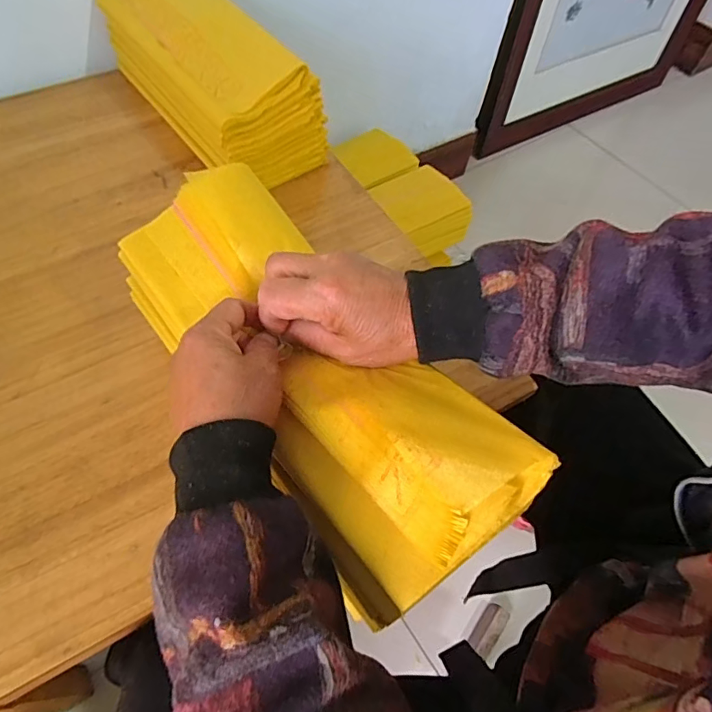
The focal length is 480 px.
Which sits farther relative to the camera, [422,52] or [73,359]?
[422,52]

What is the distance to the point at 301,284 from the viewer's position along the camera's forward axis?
29.2 cm

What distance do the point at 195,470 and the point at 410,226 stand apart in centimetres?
66.4

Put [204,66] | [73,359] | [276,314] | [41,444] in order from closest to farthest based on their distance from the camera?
1. [276,314]
2. [41,444]
3. [73,359]
4. [204,66]

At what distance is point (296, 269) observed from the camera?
1.002 feet

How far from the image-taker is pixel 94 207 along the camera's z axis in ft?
1.727

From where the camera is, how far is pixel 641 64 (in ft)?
4.762

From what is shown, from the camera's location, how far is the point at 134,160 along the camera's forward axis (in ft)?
1.871

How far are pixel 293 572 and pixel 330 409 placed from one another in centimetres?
9.8

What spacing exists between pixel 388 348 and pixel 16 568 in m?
0.312

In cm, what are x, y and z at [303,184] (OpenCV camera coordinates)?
(-6.3, -19.3, 56.6)

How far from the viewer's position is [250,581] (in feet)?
0.653

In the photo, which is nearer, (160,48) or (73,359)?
(73,359)

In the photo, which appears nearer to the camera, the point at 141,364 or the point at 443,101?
the point at 141,364

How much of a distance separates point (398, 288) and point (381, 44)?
0.922 meters

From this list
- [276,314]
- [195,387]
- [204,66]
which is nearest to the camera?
[195,387]

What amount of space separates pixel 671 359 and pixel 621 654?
0.165 m

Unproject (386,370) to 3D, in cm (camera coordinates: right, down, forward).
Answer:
(1.9, 1.1, 31.8)

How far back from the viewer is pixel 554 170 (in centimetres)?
138.0

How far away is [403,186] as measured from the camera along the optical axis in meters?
0.849

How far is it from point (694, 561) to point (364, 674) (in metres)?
0.183

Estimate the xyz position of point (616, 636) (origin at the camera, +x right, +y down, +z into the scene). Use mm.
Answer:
(145, 159, 267)

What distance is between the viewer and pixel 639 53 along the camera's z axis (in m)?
1.422
